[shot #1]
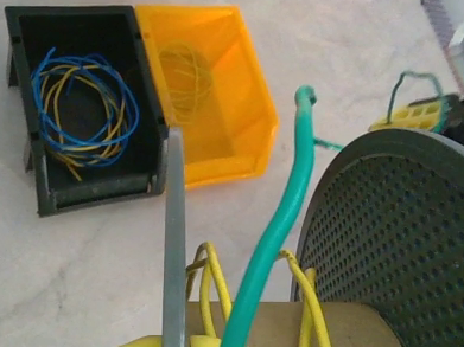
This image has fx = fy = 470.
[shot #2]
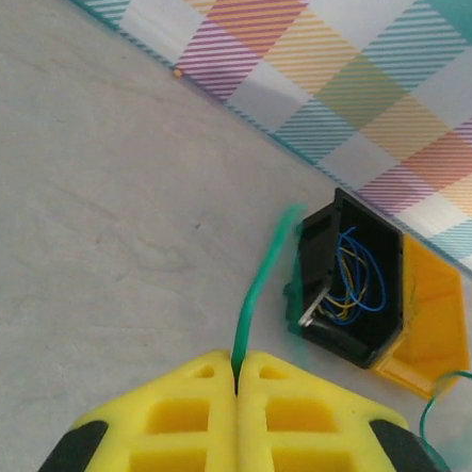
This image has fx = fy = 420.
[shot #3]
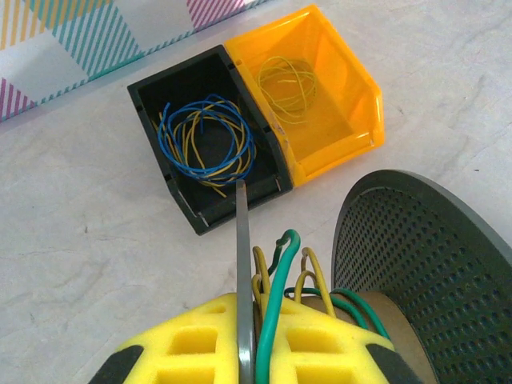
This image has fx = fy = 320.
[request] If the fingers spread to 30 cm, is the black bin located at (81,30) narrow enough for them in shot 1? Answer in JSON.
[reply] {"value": true}
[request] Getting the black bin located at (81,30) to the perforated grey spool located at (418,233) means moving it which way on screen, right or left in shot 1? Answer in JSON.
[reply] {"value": "right"}
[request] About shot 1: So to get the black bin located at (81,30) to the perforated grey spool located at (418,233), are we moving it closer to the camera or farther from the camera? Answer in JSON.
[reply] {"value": "closer"}
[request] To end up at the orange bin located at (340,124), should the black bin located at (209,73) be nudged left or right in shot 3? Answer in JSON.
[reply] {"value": "right"}
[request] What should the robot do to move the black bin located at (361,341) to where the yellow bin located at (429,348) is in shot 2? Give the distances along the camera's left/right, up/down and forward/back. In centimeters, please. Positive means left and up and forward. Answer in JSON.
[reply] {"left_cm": -11.9, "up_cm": -3.5, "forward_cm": 8.2}
